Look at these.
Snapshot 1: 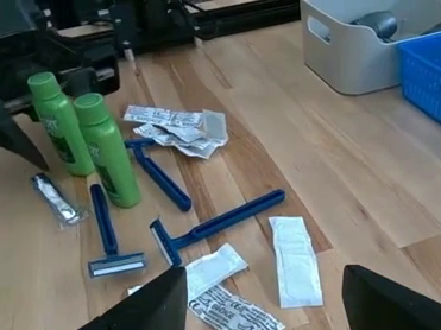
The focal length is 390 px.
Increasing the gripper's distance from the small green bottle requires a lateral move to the right.
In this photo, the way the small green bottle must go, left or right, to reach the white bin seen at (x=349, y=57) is right.
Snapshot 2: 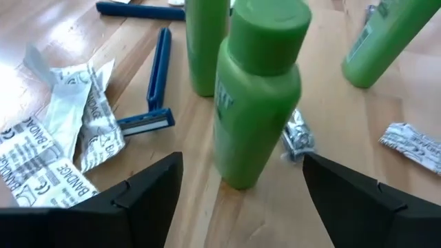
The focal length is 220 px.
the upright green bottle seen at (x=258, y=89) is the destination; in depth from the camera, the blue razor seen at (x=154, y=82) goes closer
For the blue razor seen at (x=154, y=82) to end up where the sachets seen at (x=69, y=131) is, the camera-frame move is 4.2 centimeters left, 3.6 centimeters down and 3.2 centimeters back.
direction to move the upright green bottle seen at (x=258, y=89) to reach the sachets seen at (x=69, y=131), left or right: left
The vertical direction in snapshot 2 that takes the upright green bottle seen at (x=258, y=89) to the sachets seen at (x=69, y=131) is down.
